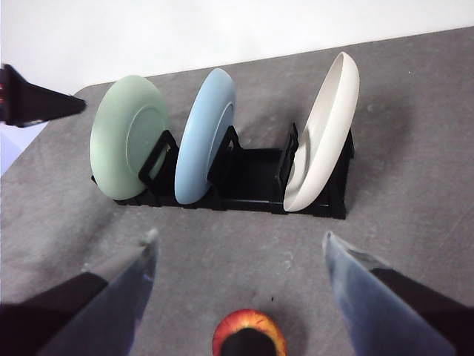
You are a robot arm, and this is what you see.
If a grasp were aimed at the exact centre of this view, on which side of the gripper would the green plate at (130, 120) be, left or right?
Left

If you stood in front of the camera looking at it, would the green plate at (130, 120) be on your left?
No

